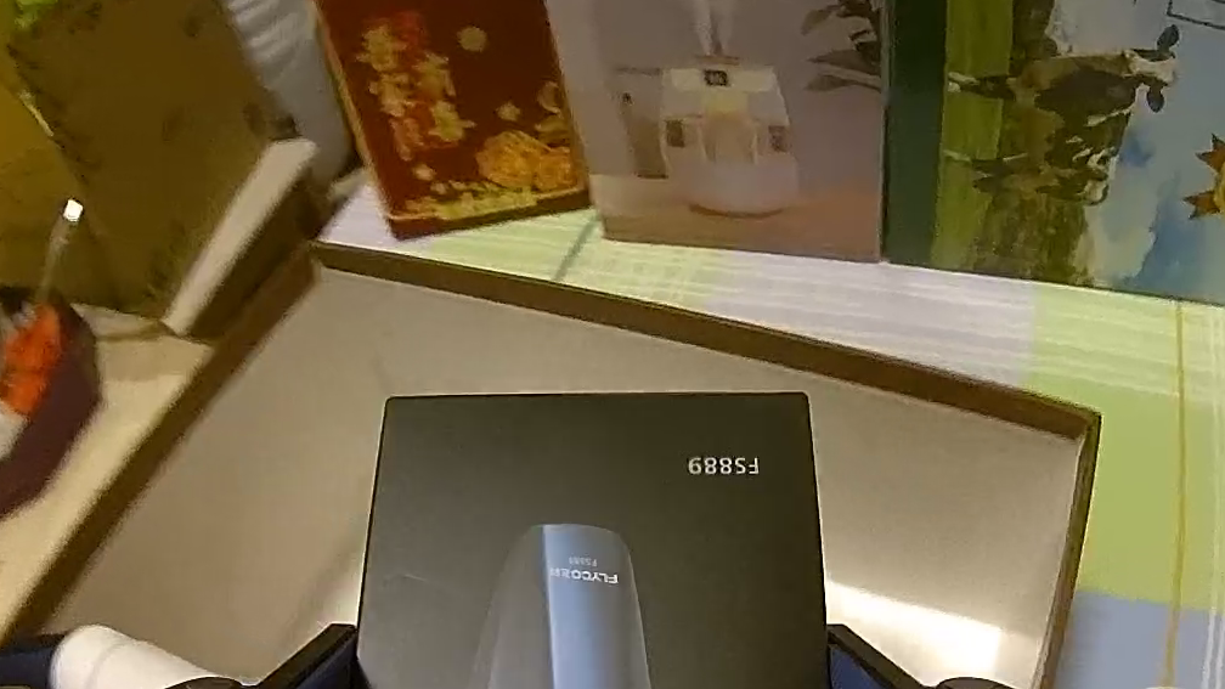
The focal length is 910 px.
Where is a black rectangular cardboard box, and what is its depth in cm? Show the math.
Location: (592, 681)
Edge pixels: (359, 651), (825, 651)
Apparent span = 825 - 359 = 466 px
Real span ~ 6.7 cm
Distance from the camera = focal length * real span / apparent span = 910 * 6.7 / 466 = 13.1 cm
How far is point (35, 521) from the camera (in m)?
0.774
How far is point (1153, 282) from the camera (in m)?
0.342
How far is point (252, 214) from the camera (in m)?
1.132
